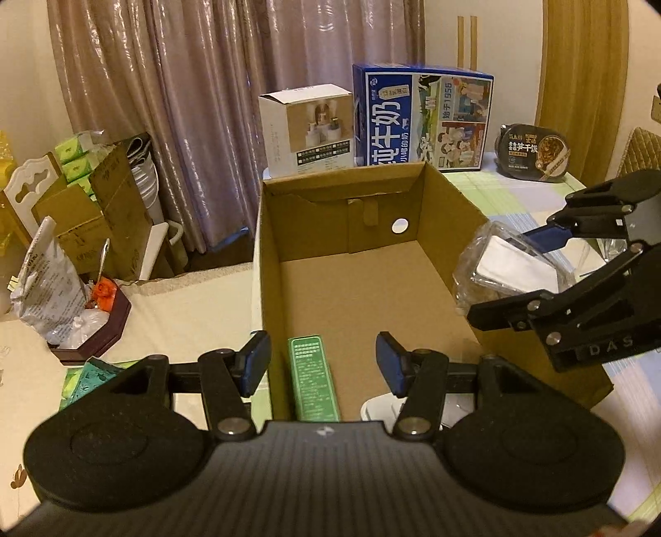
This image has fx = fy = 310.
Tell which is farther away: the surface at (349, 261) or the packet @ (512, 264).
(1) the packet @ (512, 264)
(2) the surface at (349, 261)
2
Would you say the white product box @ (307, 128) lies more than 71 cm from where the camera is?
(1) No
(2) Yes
1
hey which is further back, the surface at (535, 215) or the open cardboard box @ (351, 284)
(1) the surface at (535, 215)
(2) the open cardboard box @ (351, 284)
1
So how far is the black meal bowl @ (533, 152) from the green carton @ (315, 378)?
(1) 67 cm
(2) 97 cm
1
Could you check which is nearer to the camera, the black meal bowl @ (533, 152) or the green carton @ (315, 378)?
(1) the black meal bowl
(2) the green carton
2
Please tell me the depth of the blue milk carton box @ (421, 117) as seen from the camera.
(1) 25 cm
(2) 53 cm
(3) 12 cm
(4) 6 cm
2
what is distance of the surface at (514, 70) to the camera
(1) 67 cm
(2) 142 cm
1
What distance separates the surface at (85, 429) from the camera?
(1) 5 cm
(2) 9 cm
1
